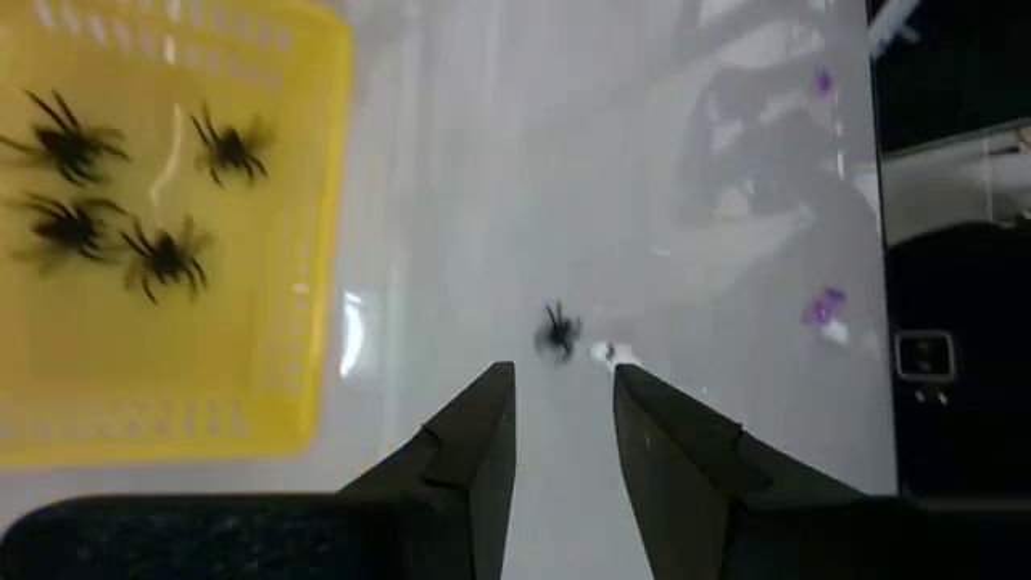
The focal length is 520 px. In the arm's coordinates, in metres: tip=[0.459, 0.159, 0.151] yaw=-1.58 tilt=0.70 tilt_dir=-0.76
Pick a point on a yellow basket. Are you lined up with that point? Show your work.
Yellow basket: at (306, 210)
Going straight down, the gripper lands at: (379, 377)
Offset right in the picture ≈ -0.041 m
Offset up in the picture ≈ 0.062 m
Picture right, in the arm's axes = (cos(yaw), sin(yaw)) = (cos(-1.58), sin(-1.58)) = (-0.009, -1.000)
Picture up, in the arm's axes = (-sin(yaw), cos(yaw)) = (1.000, -0.009)
Move = offset right * picture right + offset up * picture up = -0.041 * (-0.009, -1.000) + 0.062 * (1.000, -0.009) = (0.062, 0.040) m
New position = tip + move = (0.459, 0.159) + (0.062, 0.040) = (0.521, 0.199) m
Length of the move = sqrt(0.062^2 + 0.040^2) = 0.074 m
Lined up (within 0.02 m)? 0.074 >= 0.02, so no
